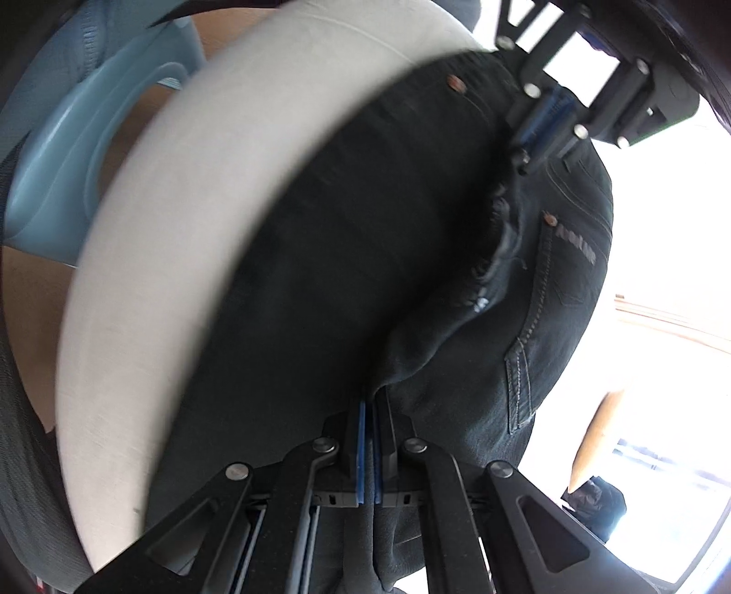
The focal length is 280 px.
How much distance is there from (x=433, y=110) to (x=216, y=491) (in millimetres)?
171

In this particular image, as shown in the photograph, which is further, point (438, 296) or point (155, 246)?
point (438, 296)

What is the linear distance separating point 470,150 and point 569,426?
552mm

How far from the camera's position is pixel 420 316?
122 mm

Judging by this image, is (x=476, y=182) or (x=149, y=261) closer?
(x=149, y=261)

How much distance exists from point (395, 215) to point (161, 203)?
94 mm

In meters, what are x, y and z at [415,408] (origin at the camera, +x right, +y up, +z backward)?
(0.027, -0.050, -0.139)

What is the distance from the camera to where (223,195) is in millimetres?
86

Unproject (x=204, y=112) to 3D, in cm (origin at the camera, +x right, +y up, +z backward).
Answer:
(-6.1, 7.6, -7.2)

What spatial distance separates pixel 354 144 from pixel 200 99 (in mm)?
68

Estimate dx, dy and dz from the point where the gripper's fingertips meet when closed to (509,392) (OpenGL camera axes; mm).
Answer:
(90, -13, -25)

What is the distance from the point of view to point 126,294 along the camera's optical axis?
0.07m

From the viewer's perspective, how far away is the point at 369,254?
114mm

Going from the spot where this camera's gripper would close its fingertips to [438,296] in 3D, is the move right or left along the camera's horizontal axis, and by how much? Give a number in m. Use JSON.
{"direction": "right", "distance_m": 0.032}

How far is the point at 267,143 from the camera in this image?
8.8 cm

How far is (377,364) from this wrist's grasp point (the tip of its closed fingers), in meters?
0.02

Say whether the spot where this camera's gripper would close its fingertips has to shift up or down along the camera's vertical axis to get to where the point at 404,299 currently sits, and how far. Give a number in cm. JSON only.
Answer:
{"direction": "up", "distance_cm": 4.3}

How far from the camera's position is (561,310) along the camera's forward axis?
0.16 metres

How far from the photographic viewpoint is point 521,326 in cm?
15.1

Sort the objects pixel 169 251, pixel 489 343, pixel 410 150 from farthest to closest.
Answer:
pixel 489 343
pixel 410 150
pixel 169 251

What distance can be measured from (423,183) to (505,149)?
0.06 m

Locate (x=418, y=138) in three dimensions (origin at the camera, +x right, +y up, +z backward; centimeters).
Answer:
(2.4, 8.0, -10.8)

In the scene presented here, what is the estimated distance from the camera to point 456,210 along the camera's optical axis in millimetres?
123

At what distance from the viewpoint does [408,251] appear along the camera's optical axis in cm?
11.9

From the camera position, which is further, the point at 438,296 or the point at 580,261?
the point at 580,261

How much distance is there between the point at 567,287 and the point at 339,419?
0.552 ft

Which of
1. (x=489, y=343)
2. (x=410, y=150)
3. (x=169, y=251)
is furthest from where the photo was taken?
(x=489, y=343)
